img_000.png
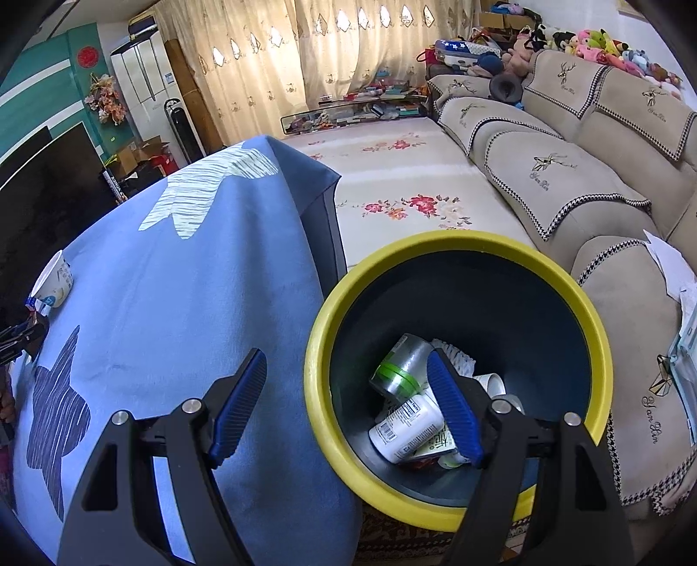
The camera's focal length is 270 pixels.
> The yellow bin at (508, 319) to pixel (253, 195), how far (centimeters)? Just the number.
29.4
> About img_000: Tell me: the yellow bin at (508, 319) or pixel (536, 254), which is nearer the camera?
pixel (536, 254)
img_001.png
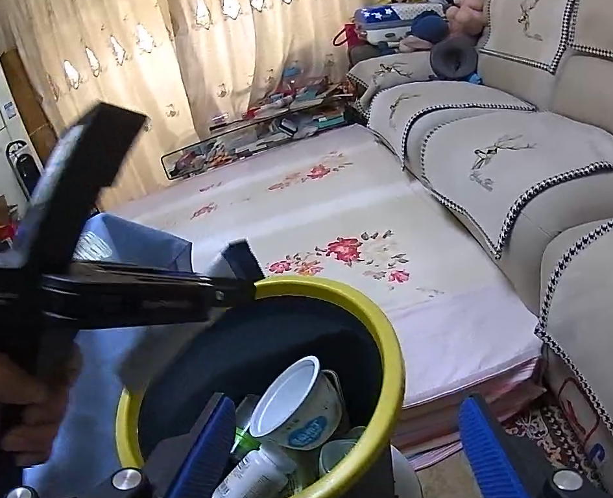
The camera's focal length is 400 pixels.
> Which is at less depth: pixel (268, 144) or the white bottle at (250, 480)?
white bottle at (250, 480)
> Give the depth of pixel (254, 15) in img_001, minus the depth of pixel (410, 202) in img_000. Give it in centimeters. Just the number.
134.3
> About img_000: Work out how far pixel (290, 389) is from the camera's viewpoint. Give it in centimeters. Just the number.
15.7
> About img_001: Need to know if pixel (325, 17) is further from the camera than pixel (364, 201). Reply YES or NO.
YES
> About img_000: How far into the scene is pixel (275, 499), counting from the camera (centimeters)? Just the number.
9.6
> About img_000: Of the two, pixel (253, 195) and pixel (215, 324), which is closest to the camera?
pixel (215, 324)
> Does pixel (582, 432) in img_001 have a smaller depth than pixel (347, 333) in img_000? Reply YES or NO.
NO
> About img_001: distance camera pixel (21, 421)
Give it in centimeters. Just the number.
15.2
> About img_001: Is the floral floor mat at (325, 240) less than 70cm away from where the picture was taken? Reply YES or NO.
NO
